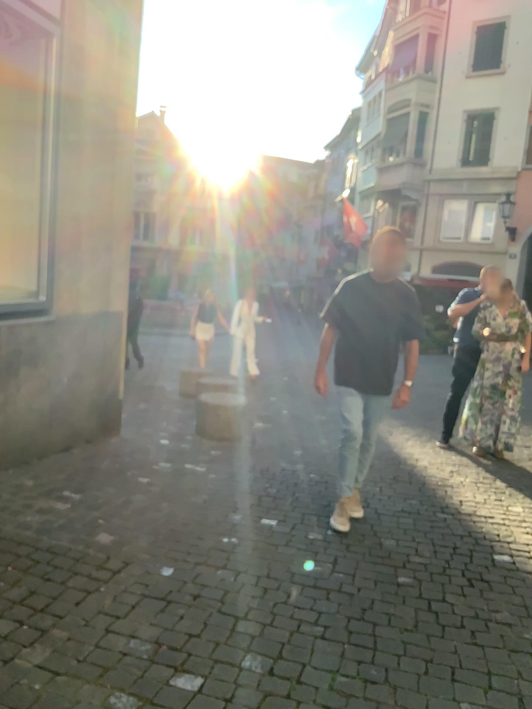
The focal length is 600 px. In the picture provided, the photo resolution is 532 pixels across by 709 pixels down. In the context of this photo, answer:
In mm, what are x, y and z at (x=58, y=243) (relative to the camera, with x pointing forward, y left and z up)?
(4398, 1520, 758)

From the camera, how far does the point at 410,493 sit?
14.4 ft

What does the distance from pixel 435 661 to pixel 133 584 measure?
51.3 inches

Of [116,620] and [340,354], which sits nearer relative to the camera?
[116,620]

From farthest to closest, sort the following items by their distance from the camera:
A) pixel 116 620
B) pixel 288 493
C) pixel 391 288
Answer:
pixel 288 493 → pixel 391 288 → pixel 116 620

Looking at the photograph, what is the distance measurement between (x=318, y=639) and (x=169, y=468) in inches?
88.7

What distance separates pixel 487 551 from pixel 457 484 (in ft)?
4.31

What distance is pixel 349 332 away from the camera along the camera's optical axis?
375 cm

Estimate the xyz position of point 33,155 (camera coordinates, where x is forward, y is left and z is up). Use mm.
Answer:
(4387, 1699, 1406)

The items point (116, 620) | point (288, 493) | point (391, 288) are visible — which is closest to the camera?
point (116, 620)

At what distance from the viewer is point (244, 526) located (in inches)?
138

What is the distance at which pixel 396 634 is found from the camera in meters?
2.48

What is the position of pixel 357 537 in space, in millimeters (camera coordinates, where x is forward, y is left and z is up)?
(3486, -539, -1111)

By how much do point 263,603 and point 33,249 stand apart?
308 cm

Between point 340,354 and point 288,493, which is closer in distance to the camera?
point 340,354

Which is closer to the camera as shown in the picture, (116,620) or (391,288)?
(116,620)

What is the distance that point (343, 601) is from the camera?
2713 mm

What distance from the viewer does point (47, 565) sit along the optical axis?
8.98 ft

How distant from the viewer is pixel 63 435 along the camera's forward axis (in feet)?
15.1

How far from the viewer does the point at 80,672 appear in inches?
80.0

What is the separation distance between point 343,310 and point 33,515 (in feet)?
7.04

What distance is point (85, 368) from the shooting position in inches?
193

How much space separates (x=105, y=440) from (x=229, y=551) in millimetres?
2126
